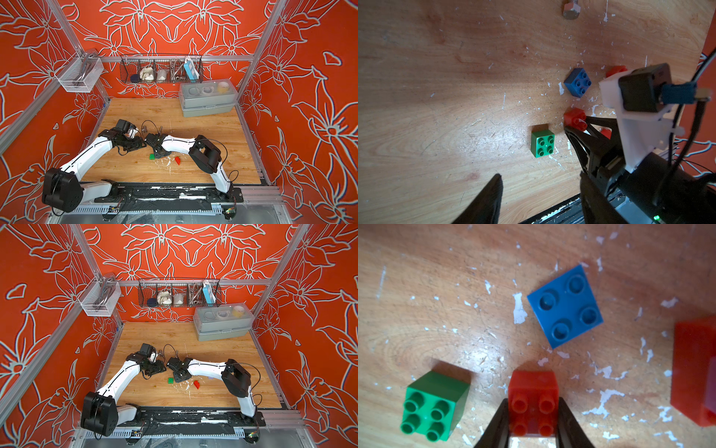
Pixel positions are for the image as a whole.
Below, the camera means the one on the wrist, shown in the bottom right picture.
Tell me the horizontal and vertical moves to align the end effector with the red brick seen at [532, 389]. Roughly is fine.
Answer:
0 inches left, 1 inch up
Could you work out the full three-part move from my fingertips to the blue brick seen at [565, 307]? Roughly is fine.
Answer:
1 inch right, 3 inches up, 0 inches forward
The green brick seen at [435, 404] sits on which side of the fingers, left or right?
Answer:
left
